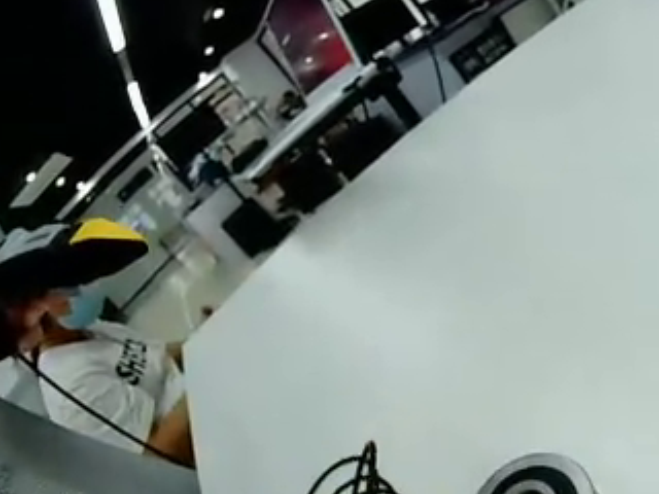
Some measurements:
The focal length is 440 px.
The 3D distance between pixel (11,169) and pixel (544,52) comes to 4583 mm.
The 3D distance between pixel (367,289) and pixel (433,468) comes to 182 mm.
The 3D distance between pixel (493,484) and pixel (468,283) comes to 147 mm.
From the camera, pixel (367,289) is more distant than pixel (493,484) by 214 mm.
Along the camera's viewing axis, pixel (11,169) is 3466 mm out.
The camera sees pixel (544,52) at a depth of 568 mm.
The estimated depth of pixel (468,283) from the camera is 249 mm.
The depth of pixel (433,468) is 159 mm.
